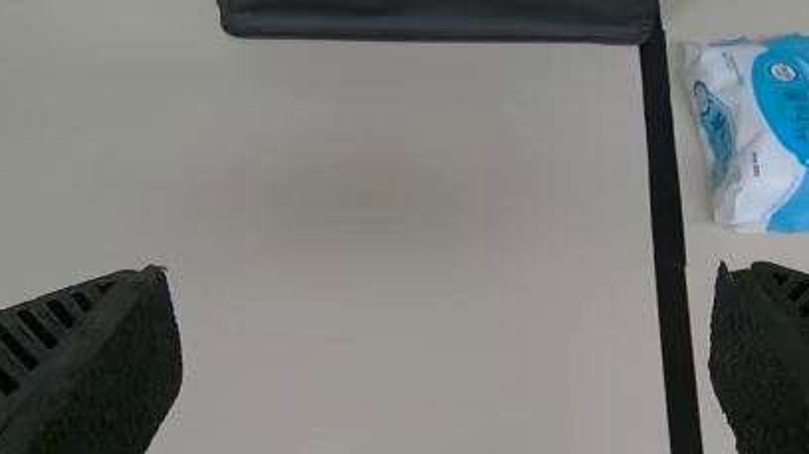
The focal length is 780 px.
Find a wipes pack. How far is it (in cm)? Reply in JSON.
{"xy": [780, 149], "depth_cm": 44.0}
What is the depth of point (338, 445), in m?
0.42
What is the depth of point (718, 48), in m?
0.48
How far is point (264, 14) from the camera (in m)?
0.52
